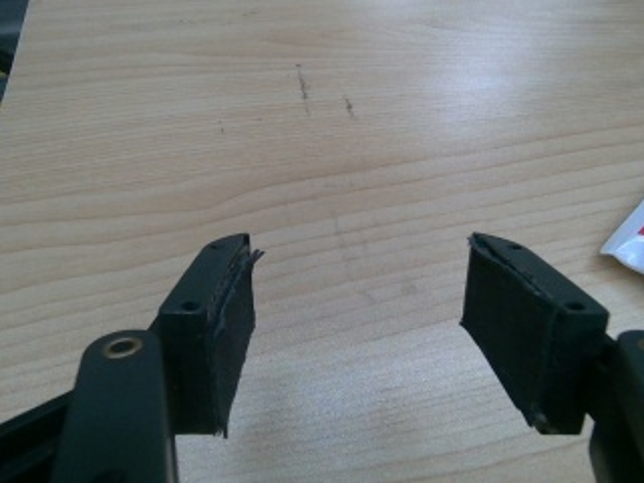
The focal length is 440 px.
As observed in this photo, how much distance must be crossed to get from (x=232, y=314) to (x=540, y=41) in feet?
0.839

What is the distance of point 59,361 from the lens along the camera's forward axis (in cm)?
14.3

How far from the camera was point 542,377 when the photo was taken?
76mm

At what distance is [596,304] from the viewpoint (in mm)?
73

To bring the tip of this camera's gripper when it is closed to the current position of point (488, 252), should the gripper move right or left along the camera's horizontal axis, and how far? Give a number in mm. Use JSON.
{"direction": "right", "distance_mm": 28}

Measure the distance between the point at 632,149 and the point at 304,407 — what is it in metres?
0.192

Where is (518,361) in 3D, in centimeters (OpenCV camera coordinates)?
(3.7, 2.3, 8.3)

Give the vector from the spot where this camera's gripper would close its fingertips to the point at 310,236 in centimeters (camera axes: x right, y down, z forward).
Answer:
(-1.3, -0.8, 6.1)

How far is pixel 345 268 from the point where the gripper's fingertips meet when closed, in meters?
0.054

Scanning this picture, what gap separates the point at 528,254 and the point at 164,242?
132 millimetres

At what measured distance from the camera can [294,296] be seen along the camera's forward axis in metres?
0.160

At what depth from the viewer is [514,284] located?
0.276ft

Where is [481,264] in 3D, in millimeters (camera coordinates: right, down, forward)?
(35, 5, 95)

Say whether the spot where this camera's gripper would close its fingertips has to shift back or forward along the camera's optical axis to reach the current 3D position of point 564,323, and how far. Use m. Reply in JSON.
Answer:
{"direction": "back", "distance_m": 0.041}

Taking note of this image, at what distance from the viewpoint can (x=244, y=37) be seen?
0.245 m

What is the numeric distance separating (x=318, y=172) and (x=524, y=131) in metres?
0.103

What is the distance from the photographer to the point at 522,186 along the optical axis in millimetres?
192

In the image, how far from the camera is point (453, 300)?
16.1 centimetres

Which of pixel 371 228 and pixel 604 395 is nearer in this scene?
pixel 604 395

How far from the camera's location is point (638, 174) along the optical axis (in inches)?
7.80

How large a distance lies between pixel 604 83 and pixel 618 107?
0.019 m

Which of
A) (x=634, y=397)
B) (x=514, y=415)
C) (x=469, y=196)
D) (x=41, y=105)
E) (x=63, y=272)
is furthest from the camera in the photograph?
(x=41, y=105)

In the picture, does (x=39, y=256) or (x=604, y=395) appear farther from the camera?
(x=39, y=256)

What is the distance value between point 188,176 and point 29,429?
14.0 cm

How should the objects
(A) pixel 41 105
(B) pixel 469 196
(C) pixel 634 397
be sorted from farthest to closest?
(A) pixel 41 105 > (B) pixel 469 196 > (C) pixel 634 397

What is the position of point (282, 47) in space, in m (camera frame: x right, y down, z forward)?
(-0.022, -0.108, 0.242)

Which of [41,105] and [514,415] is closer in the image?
[514,415]
